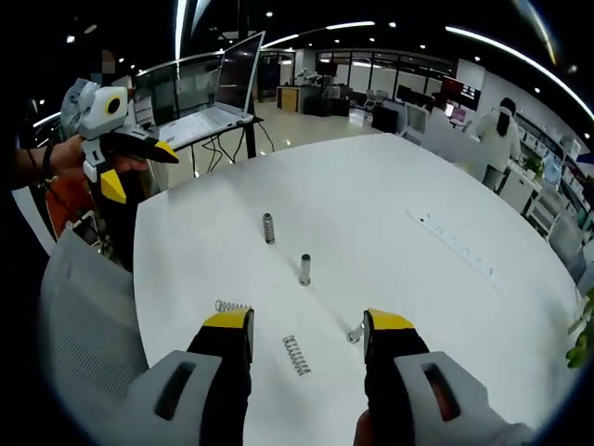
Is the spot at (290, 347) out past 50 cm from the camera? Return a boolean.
false
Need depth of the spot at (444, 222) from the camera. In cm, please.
39.2 cm
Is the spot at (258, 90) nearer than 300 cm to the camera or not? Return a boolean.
false
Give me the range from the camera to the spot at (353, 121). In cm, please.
428.3 cm
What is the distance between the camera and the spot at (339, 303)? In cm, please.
25.6 cm
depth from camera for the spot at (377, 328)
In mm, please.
83 mm
